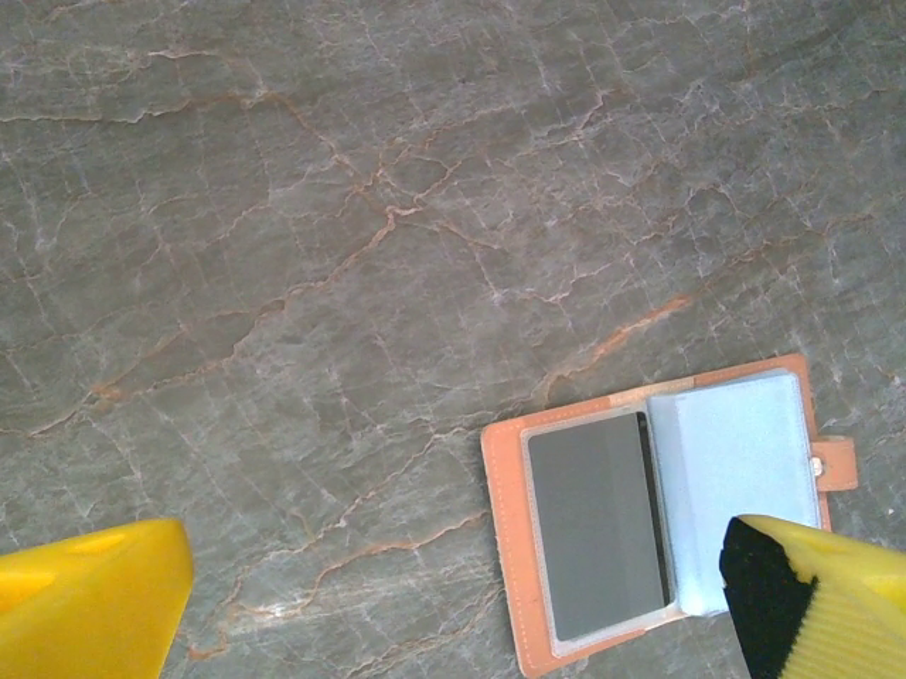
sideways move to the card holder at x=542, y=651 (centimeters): 3.7 right
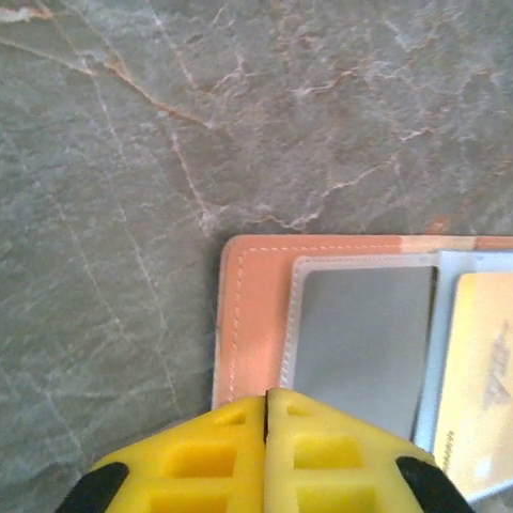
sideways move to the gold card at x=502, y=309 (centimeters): 8.1 right
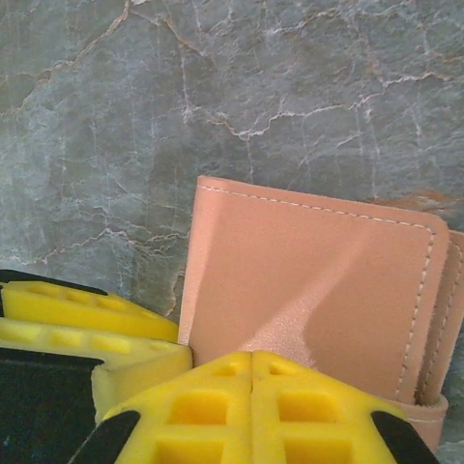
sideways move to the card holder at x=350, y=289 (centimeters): 2.3 right
